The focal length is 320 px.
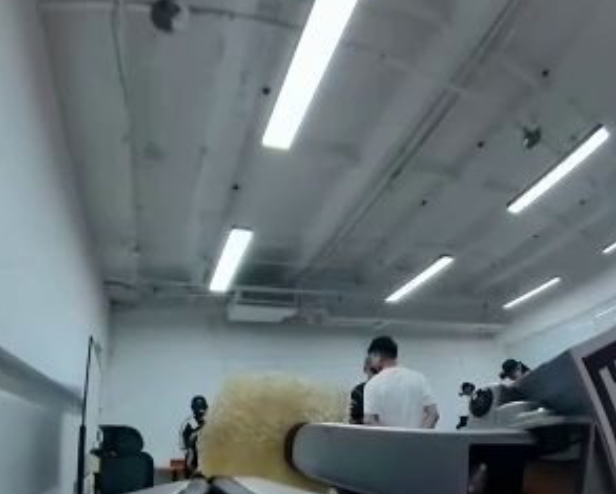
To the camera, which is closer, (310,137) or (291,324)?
(310,137)

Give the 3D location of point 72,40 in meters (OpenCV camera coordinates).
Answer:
(-1.193, -1.250, 1.374)

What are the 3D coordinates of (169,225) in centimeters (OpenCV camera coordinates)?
(-145.8, -26.9, 321.1)

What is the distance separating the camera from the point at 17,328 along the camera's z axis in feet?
3.687

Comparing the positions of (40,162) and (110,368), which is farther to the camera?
(110,368)

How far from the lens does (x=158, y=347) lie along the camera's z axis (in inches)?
154.93

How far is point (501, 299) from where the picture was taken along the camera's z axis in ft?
20.988

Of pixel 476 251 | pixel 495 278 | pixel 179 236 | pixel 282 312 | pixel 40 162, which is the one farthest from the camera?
pixel 495 278

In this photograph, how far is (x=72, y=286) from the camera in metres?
2.136

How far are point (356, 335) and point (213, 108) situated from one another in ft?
14.075

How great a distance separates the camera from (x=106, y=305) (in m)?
3.596

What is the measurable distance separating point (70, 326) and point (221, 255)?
1.553 metres

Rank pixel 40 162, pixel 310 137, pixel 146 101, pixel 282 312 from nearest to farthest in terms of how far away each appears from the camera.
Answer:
pixel 40 162
pixel 146 101
pixel 310 137
pixel 282 312

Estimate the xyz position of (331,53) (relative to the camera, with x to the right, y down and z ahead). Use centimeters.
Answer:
(16.7, -106.5, 173.6)

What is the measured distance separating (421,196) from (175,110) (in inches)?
115.59

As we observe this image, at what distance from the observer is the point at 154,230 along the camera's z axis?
10.516 feet

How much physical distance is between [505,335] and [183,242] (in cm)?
740.7

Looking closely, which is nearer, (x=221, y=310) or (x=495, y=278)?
(x=221, y=310)

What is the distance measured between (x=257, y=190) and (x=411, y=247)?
2.682 meters

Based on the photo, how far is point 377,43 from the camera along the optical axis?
2.223 meters

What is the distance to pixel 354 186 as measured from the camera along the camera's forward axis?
3.517 metres

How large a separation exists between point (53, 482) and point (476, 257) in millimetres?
6541

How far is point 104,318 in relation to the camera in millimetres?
3419
